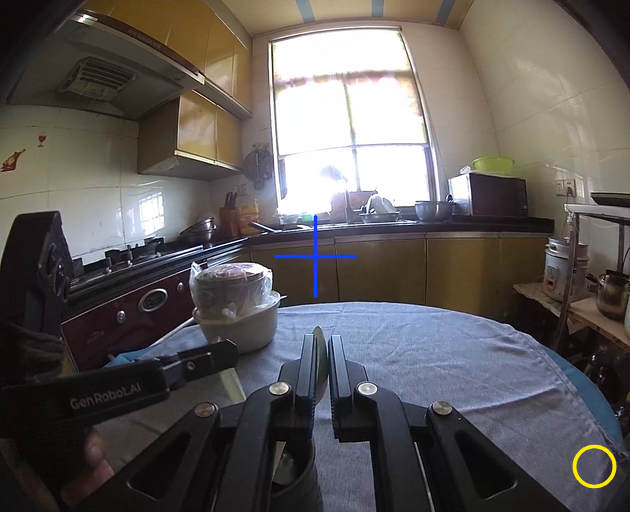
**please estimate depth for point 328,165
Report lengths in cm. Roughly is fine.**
140

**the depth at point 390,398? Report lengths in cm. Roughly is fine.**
7

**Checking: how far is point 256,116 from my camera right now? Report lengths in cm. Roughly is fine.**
151

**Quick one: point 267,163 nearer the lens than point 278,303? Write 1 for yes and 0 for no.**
0

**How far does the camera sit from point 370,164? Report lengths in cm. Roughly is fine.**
158

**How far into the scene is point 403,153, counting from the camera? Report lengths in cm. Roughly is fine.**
152

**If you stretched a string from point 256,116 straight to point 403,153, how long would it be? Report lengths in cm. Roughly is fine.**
113

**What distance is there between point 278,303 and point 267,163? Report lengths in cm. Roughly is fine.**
147

